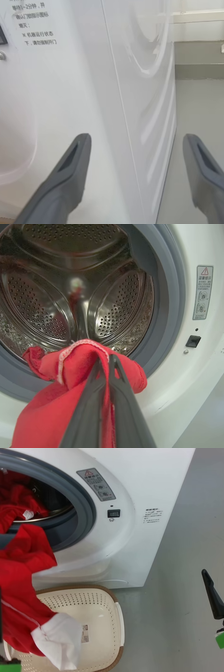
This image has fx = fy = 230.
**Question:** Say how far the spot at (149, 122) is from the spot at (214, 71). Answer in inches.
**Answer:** 23.3 inches.

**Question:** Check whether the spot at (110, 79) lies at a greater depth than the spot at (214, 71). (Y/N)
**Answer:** N.

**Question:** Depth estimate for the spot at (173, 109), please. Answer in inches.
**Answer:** 23.5 inches.

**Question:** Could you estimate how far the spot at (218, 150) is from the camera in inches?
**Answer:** 23.8 inches.

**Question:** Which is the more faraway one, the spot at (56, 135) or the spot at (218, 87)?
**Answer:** The spot at (218, 87).

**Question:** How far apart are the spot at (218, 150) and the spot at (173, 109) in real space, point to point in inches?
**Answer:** 6.6 inches.

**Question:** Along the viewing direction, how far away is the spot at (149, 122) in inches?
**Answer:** 14.6 inches.

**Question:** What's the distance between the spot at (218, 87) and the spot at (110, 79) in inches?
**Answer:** 28.7 inches.

